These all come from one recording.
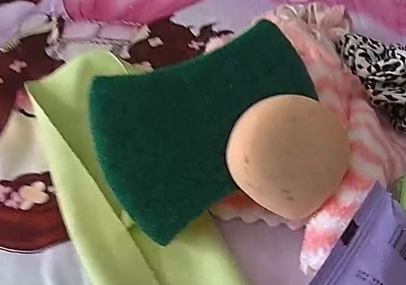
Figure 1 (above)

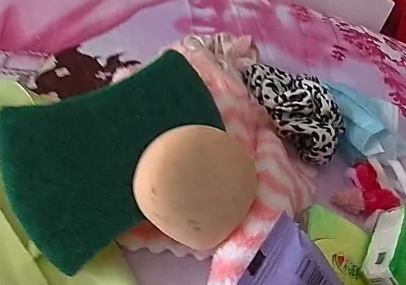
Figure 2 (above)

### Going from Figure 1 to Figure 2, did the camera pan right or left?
right

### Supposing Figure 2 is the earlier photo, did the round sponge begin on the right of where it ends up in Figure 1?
no

